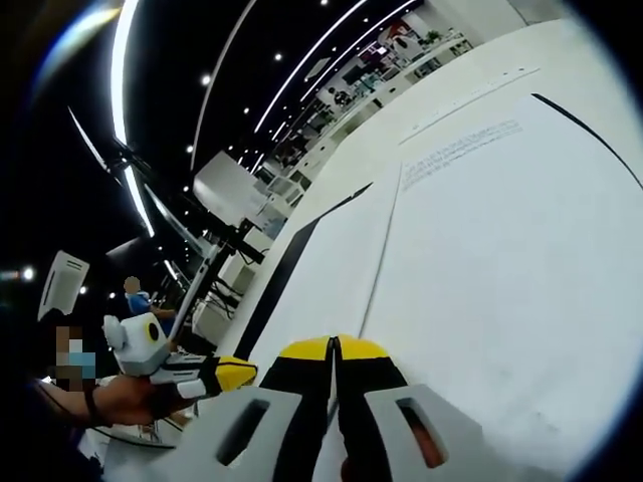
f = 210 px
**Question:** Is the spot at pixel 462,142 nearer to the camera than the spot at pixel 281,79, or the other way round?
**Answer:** the spot at pixel 462,142

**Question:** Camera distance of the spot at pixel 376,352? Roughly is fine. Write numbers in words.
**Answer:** nine centimetres

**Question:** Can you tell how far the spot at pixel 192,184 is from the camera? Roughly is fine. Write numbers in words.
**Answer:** four hundred fifteen centimetres

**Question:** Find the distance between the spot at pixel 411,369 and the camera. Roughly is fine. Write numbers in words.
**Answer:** eight centimetres

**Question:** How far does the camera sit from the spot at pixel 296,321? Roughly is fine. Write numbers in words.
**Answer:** twenty-one centimetres

